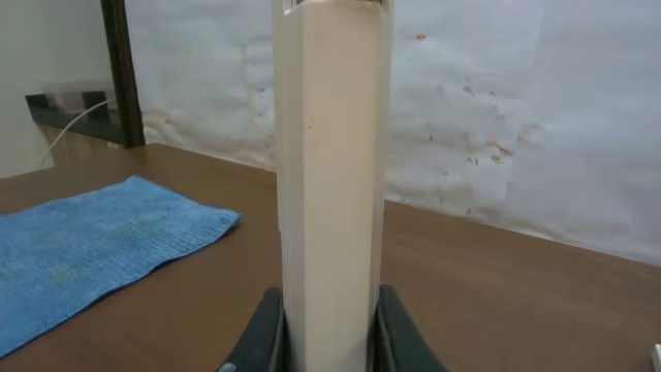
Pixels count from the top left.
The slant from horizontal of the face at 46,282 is 0 deg.
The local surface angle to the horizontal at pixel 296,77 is 83 deg.
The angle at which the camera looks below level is 23 deg.
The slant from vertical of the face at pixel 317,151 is 10 deg.
